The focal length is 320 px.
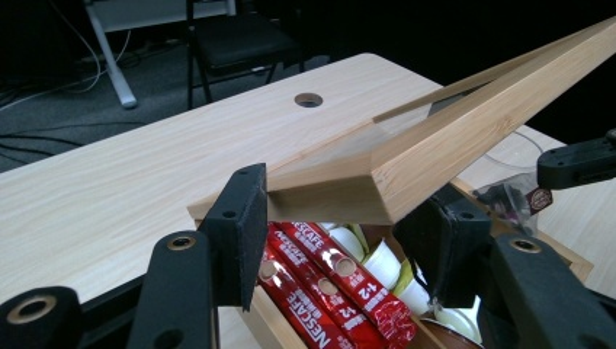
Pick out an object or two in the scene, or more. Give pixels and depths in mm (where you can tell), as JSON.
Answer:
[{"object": "coffee sticks", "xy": [327, 287], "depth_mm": 220}, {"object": "lid", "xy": [406, 170]}]

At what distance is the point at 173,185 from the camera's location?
1.267 feet

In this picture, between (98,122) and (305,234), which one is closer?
(305,234)

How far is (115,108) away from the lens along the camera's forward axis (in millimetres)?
1616

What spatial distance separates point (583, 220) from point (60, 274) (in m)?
0.577

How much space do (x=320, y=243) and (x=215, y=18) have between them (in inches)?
57.88

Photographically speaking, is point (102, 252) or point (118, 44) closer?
point (102, 252)

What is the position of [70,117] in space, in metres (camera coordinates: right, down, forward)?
(-1.169, -0.283, 1.539)

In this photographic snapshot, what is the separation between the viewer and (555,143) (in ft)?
1.614

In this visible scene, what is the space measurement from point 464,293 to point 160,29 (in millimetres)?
2497

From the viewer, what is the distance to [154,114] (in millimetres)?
1596

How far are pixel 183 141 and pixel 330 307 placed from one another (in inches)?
13.17

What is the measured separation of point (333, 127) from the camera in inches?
19.41

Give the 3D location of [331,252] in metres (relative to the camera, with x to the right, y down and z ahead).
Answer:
(0.018, 0.058, 0.236)

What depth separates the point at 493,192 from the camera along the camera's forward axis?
246 millimetres

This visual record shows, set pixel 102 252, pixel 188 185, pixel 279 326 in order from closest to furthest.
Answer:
pixel 279 326 → pixel 102 252 → pixel 188 185

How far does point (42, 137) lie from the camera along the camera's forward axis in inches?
55.43

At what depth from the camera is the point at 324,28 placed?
1.704 m
